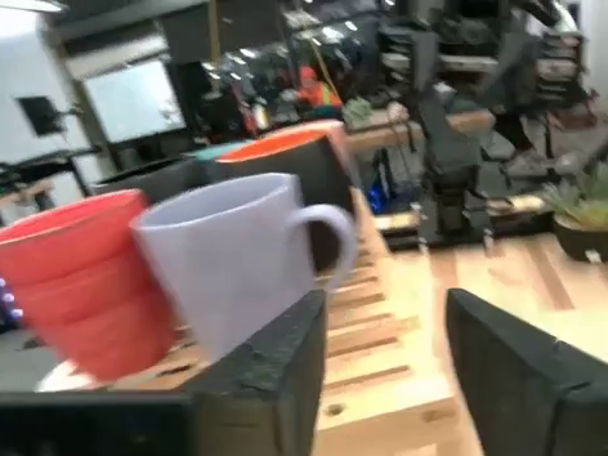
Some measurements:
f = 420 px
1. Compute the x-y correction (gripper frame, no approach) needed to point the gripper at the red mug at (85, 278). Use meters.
In the gripper's own frame, pointing the fingers straight at the red mug at (85, 278) calls for a shift of 0.154 m to the left and 0.044 m down.
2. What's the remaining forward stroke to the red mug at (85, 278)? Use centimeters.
About 10.7 cm.
